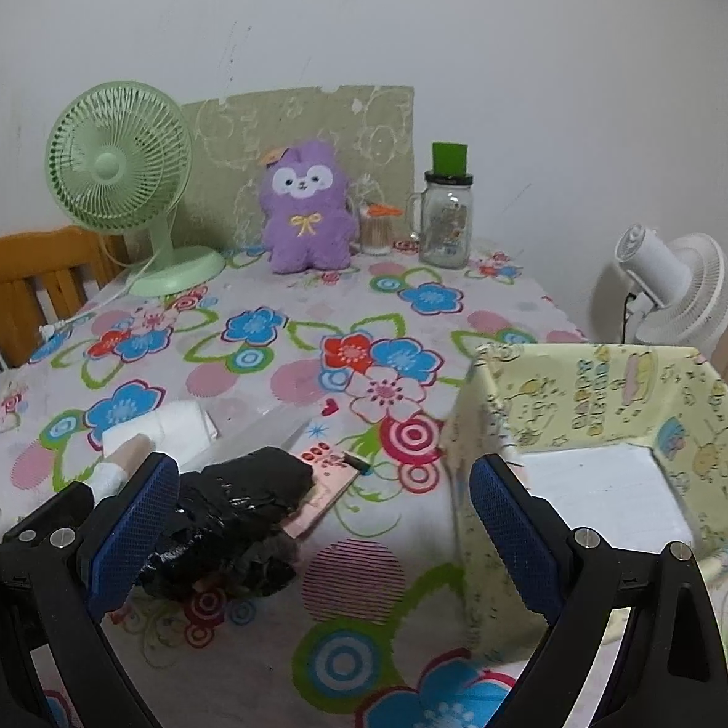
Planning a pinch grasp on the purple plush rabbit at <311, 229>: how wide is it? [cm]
~12.7 centimeters

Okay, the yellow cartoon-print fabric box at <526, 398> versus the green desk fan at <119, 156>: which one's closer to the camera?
the yellow cartoon-print fabric box

